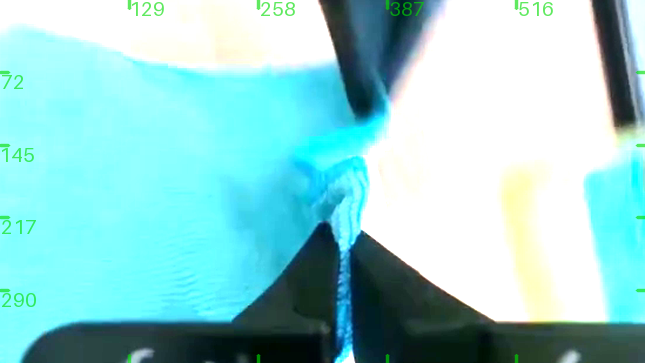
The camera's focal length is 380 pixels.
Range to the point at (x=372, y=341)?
0.074 m.

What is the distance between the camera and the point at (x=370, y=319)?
0.074 m.

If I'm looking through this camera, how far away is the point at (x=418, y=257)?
0.279 m.

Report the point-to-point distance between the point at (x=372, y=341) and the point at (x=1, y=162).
0.194 m.

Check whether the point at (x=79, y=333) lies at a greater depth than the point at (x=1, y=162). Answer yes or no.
No.

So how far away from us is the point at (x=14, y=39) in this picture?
0.176 m.

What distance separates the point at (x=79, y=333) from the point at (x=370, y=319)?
0.054 m.

